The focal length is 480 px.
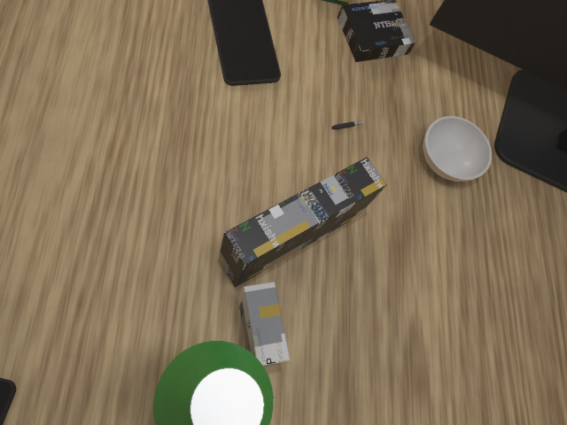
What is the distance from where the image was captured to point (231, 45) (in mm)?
621

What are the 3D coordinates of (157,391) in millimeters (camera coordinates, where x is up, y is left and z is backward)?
(-112, 79, -297)

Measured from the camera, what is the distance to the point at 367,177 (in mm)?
484

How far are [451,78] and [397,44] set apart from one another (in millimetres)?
97

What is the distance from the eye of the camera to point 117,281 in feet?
1.637

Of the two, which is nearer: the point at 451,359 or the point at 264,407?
the point at 264,407

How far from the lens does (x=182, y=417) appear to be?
0.260m

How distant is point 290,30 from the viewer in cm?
65.7

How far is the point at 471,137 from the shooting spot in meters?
0.624

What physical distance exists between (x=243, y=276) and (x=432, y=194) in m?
0.276

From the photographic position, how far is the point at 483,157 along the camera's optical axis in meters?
0.612

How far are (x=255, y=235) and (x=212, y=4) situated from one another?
36.5 centimetres

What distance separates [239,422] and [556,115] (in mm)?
668

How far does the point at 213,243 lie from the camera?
0.532m

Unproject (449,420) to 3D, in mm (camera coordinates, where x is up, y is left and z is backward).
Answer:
(-222, -178, -510)

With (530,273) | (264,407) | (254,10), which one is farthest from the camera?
(254,10)

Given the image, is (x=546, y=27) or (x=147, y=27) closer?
(x=546, y=27)
